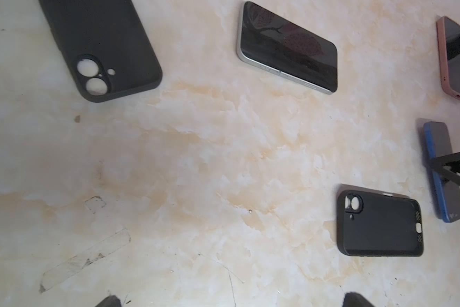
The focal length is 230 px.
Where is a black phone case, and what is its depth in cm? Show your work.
Pixel: (98, 31)
Opposite edges: (58, 47), (136, 13)
Apparent size = √((136 − 58)² + (47 − 13)²) = 85 px
Actual size ≈ 7.6 cm
Distance = focal length × actual size ÷ apparent size = 230 × 7.6 ÷ 85 = 20.6 cm
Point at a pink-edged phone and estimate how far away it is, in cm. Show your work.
Pixel: (453, 57)
Opposite edges: (450, 19), (457, 98)
Apparent size = √((457 − 450)² + (98 − 19)²) = 79 px
Actual size ≈ 15.3 cm
Distance = focal length × actual size ÷ apparent size = 230 × 15.3 ÷ 79 = 44.5 cm
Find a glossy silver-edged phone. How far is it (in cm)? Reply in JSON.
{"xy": [277, 45], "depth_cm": 28.2}
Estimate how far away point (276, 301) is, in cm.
24.1
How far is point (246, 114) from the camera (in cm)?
26.1
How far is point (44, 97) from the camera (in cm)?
19.2
